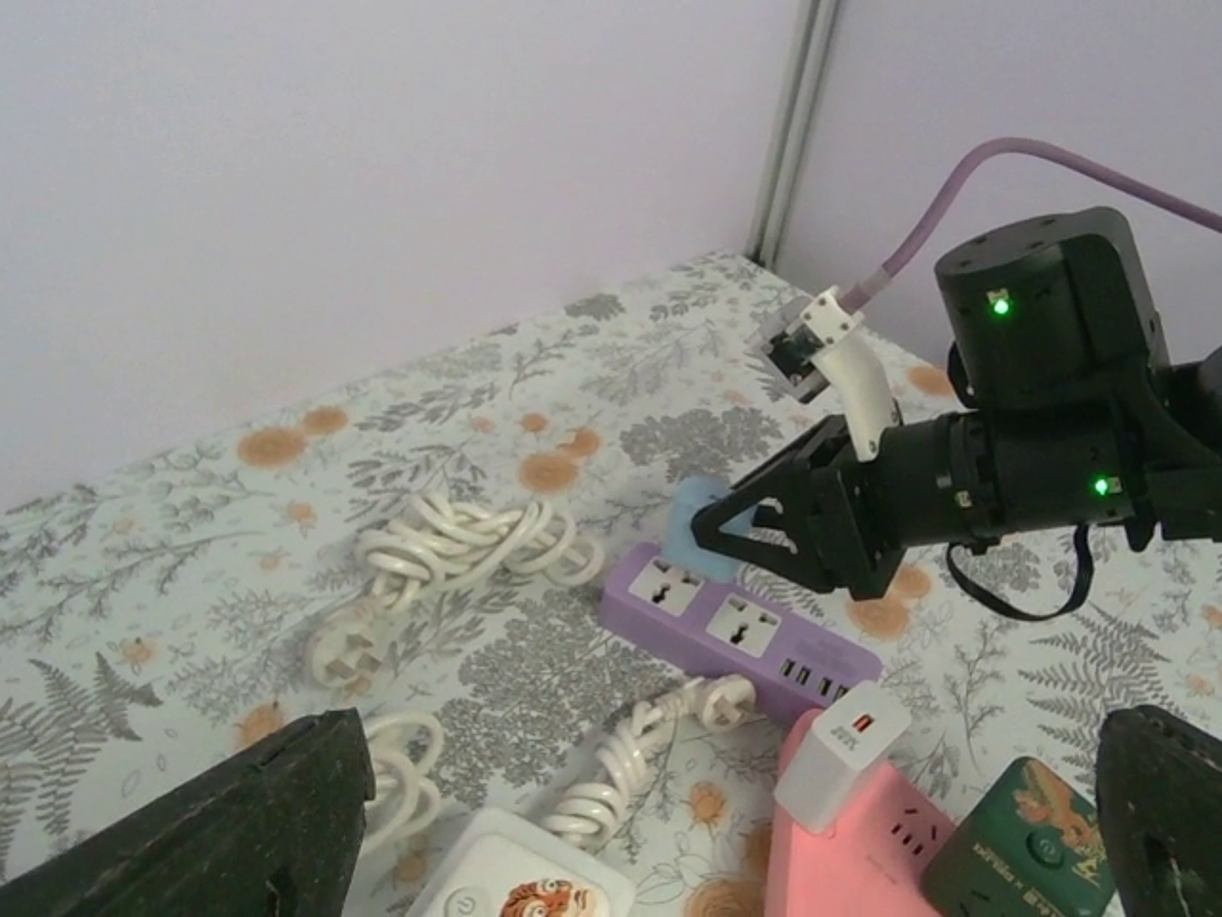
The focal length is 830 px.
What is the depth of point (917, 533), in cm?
35.9
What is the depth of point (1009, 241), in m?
0.308
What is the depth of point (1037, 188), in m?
0.701
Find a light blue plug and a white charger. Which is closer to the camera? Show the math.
Light blue plug: pixel (699, 491), depth ≈ 44.5 cm
White charger: pixel (862, 725), depth ≈ 35.9 cm
Compare the depths: 35.9 < 44.5
Answer: white charger
